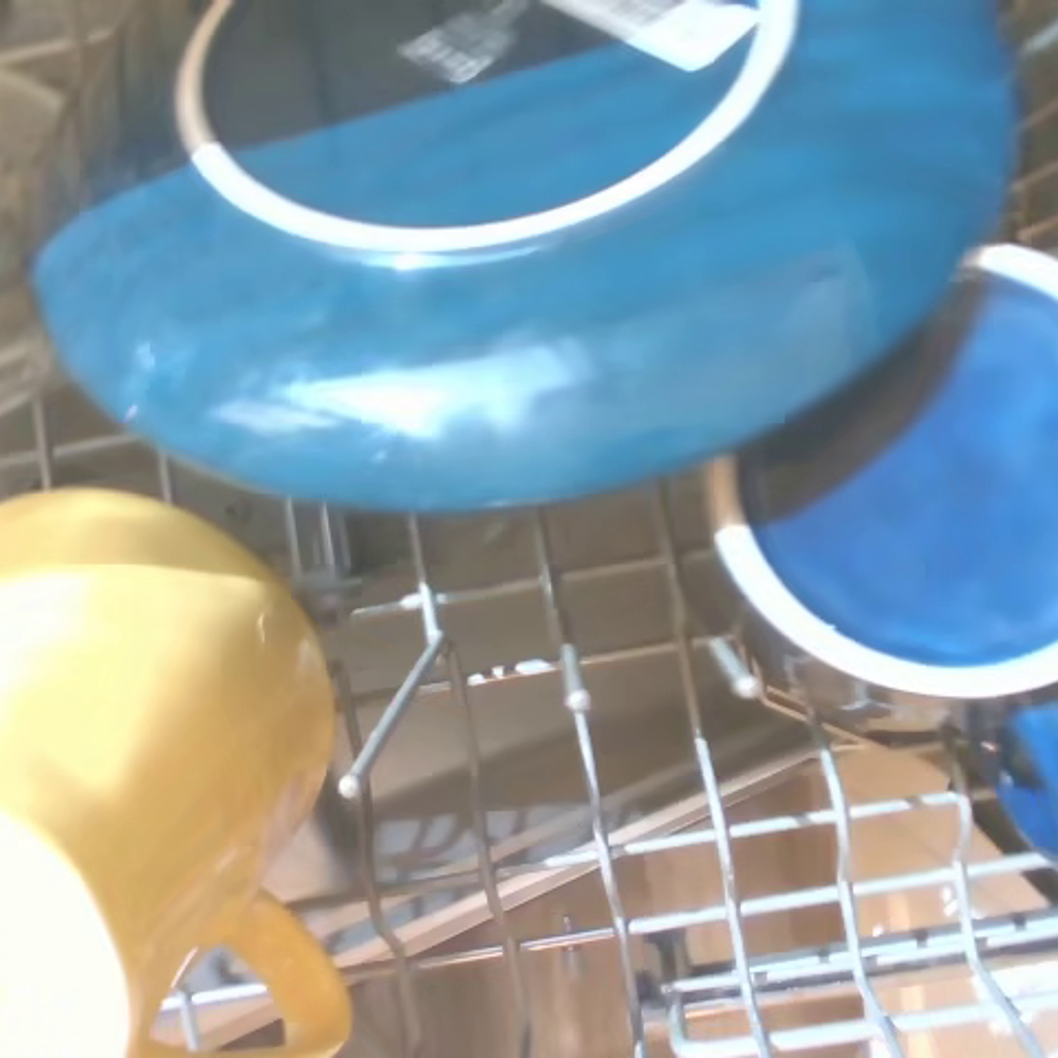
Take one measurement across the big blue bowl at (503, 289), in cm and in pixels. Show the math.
True span ≈ 18.2 cm
Opposite edges: (34, 255), (962, 255)
Apparent span = 962 - 34 = 928 px
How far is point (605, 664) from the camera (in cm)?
36.6
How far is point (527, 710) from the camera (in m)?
0.374
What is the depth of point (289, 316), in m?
0.238
